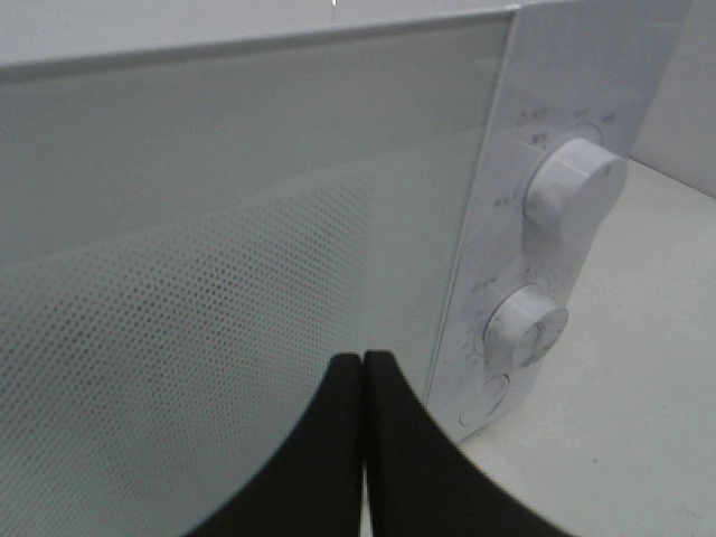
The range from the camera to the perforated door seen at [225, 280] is thirteen centimetres.
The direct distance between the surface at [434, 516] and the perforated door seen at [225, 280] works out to eight centimetres.
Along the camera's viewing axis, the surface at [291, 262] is fourteen centimetres out.
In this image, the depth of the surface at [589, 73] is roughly seventeen centimetres.
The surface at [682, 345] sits thirty-eight centimetres from the camera.
